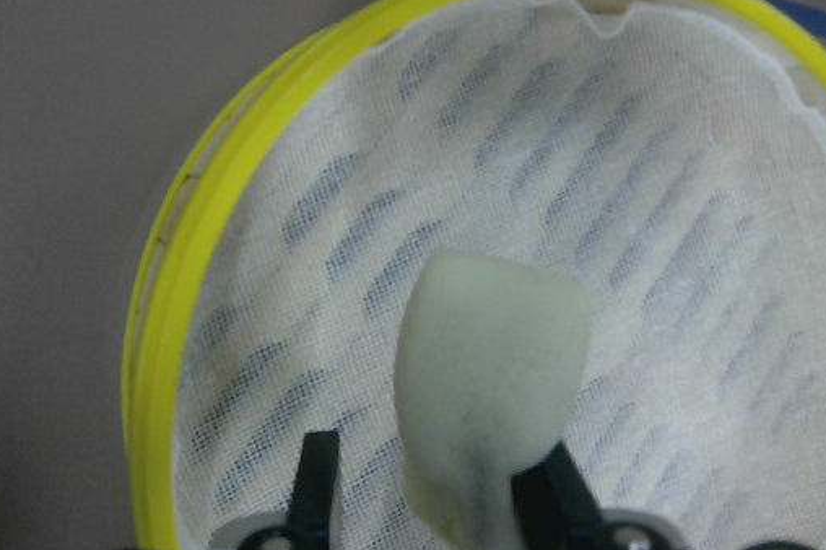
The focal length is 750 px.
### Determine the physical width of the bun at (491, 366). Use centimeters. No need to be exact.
4 centimeters

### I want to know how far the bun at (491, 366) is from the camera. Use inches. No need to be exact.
6 inches

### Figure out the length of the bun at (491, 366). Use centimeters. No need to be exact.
6 centimeters

